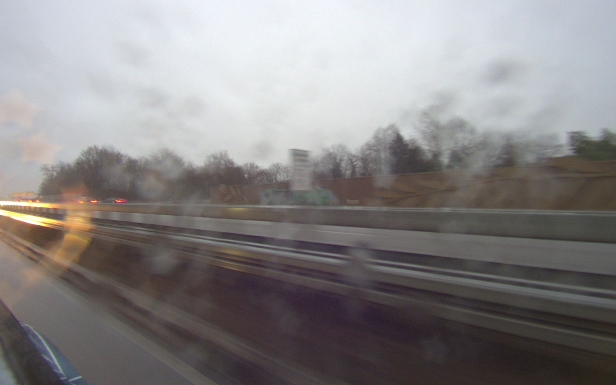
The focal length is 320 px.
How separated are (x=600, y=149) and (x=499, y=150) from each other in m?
10.2

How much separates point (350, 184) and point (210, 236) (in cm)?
2277

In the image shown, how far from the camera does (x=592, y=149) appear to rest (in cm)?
3800

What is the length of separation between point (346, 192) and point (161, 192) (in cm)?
5935

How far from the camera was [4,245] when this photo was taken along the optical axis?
10619mm

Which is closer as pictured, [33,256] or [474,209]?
[33,256]

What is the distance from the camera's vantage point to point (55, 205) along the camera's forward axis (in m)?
10.9

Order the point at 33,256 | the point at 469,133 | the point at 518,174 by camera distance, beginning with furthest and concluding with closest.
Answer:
the point at 469,133, the point at 518,174, the point at 33,256

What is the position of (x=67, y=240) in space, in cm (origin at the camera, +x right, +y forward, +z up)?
(-766, 1039, -155)

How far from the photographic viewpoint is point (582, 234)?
6.88ft

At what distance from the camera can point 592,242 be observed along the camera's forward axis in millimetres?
2058

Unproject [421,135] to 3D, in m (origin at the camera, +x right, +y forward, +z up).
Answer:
(21.57, 58.26, 9.91)

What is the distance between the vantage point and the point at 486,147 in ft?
175

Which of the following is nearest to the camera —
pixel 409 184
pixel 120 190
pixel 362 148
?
pixel 409 184

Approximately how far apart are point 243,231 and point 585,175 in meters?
19.8

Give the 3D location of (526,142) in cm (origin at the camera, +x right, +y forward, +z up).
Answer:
(2848, 4083, 601)

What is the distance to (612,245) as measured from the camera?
197 cm

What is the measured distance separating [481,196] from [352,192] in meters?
12.0

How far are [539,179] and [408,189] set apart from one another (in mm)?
9131

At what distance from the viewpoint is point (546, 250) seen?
7.40 ft

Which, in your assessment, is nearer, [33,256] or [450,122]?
[33,256]

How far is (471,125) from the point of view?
5853 cm

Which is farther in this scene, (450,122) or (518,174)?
(450,122)
